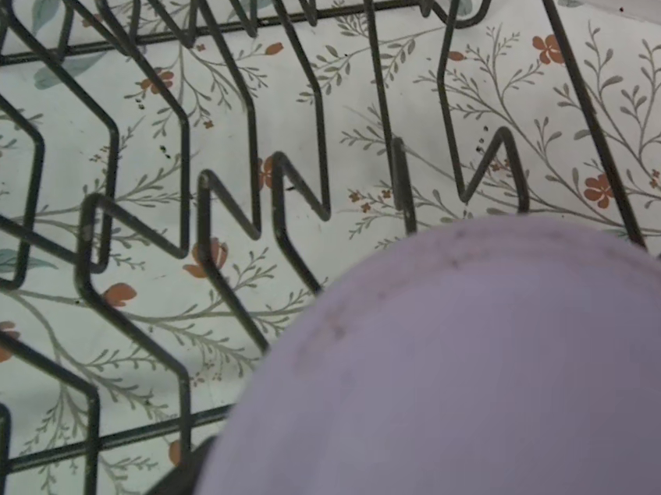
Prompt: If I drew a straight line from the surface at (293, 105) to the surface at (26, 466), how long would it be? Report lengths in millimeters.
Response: 150 millimeters.

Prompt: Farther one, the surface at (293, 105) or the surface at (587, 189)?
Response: The surface at (293, 105).

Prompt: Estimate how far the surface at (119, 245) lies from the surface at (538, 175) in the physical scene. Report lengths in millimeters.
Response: 173 millimeters.

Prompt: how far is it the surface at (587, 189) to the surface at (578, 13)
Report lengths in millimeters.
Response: 97 millimeters.

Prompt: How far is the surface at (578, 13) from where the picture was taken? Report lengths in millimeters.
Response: 242 millimeters.

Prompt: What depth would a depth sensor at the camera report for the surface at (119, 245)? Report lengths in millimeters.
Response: 241 millimeters.

